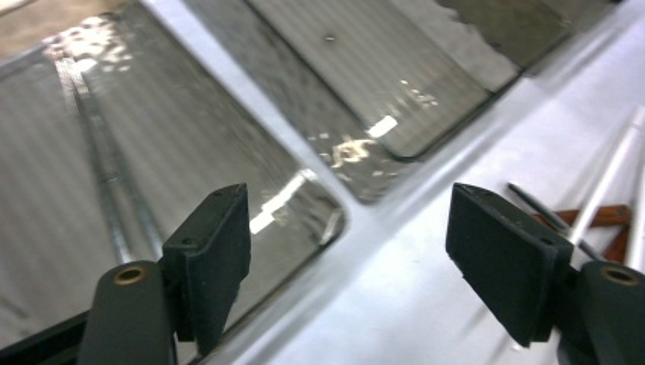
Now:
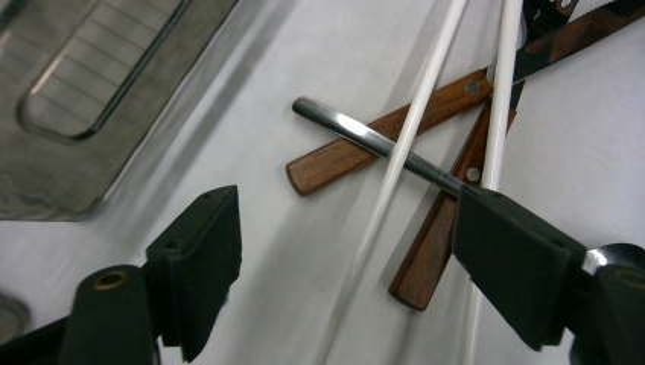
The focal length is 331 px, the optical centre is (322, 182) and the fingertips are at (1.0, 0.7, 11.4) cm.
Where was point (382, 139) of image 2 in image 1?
[563, 222]
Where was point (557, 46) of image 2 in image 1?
out of view
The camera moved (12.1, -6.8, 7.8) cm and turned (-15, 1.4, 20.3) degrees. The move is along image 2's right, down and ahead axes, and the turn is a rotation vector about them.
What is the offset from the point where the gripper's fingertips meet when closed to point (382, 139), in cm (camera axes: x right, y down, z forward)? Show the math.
Same point in image 1: (563, 222)
Lens distortion: small
With the camera's turn undone = (563, 222) rotated by (15, -1.4, -20.3) degrees = (543, 50)
Disparity in x = 543 - 382 = 161 px
Pixels from centre = 543 - 322 = 221 px
Depth = (focal length * move right - pixels from centre * move ahead) / disparity = (331 * 12.1 - 221 * 7.8) / 161 = (4005.1 - 1723.8) / 161 = 2281.3 / 161 = 14.2 cm
Right of the camera = (x - centre x) * depth / focal length = (382 - 322) * 14.2 / 331 = 2.6 cm
Down from the camera = (y - centre y) * depth / focal length = (139 - 182) * 14.2 / 331 = -1.8 cm
Offset = (right, down, depth) - fingertips = (2.6, -1.8, 14.2) - (1.0, 0.7, 11.4) = (1.6, -2.5, 2.8) cm
Between the fingers? no
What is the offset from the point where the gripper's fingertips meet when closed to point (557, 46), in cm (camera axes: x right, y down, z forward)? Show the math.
Same point in image 1: out of view, so can't triangulate
Depth by eye ≈ 15.5 cm
Right of the camera ≈ 11.1 cm
Down from the camera ≈ -6.5 cm
Offset = (right, down, depth) - fingertips = (11.1, -6.5, 15.5) - (1.0, 0.7, 11.4) = (10.1, -7.2, 4.1) cm
Between the fingers? no
